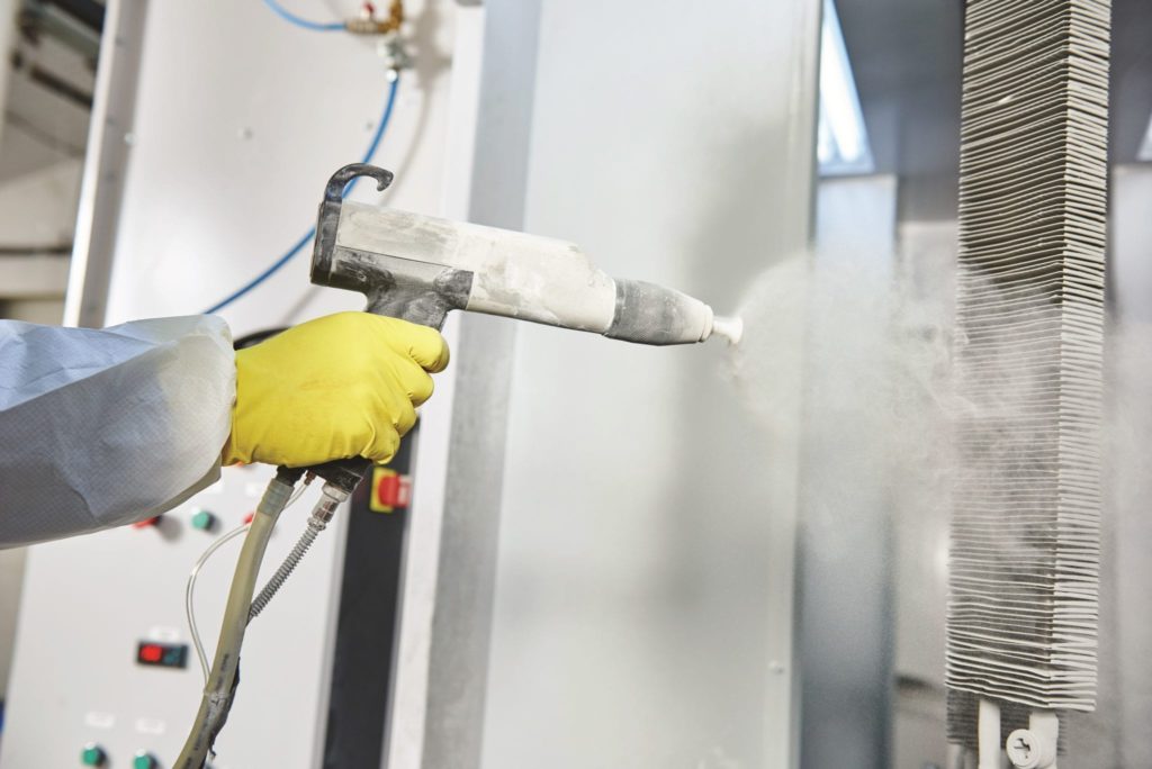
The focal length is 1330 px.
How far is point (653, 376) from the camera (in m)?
1.076
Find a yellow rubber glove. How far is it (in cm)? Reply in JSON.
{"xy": [332, 390], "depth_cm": 79.3}
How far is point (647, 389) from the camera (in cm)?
107.7
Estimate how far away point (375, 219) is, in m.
0.825
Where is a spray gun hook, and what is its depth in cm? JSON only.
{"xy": [352, 174], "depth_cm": 83.7}
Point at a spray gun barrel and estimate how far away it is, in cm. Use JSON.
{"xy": [488, 276], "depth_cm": 83.3}
